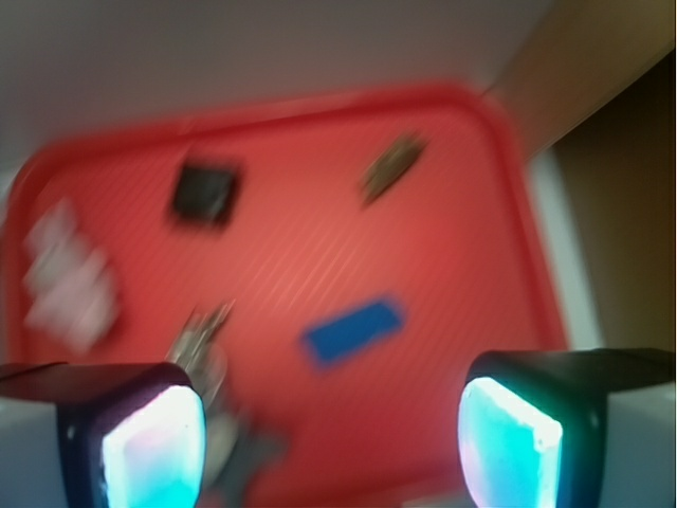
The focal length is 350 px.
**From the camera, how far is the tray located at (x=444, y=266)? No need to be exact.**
27 cm

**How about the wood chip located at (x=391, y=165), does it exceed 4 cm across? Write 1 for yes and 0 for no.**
0

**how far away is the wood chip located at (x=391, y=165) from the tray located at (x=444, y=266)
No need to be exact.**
9 cm

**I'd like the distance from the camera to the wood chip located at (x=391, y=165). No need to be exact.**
27 cm

